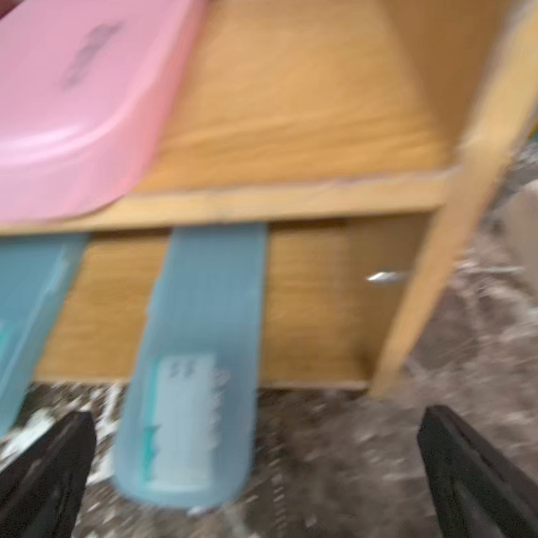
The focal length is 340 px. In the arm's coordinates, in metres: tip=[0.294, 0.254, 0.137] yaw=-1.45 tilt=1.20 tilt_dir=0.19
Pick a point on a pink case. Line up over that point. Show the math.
Pink case: at (26, 132)
Spot straight below the gripper: (289, 497)
Error right in the picture ≈ -0.043 m
Error up in the picture ≈ 0.044 m
Picture right, in the arm's axes = (cos(yaw), sin(yaw)) = (cos(-1.45), sin(-1.45)) = (0.121, -0.993)
Picture up, in the arm's axes = (-sin(yaw), cos(yaw)) = (0.993, 0.121)
Move = error right * picture right + error up * picture up = -0.043 * (0.121, -0.993) + 0.044 * (0.993, 0.121) = (0.038, 0.048) m
Goal = tip + move = (0.294, 0.254) + (0.038, 0.048) = (0.332, 0.302) m
Length of the move = sqrt(0.038^2 + 0.048^2) = 0.061 m
Already lined up (within 0.02 m)? 0.061 >= 0.02, so no
